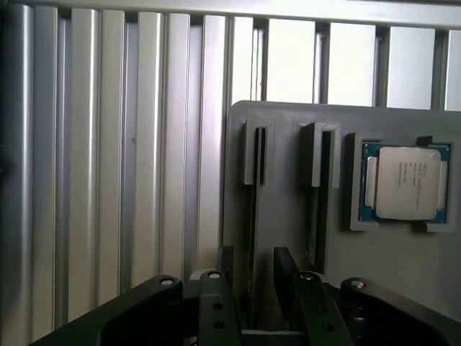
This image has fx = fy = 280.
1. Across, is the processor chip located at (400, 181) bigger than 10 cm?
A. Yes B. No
B
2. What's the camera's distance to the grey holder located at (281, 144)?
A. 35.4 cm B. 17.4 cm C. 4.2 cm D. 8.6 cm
B
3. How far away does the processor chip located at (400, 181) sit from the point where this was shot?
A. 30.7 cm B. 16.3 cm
B
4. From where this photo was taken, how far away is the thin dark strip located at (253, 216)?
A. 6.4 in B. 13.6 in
A
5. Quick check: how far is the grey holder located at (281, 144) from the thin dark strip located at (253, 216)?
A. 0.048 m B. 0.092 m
A
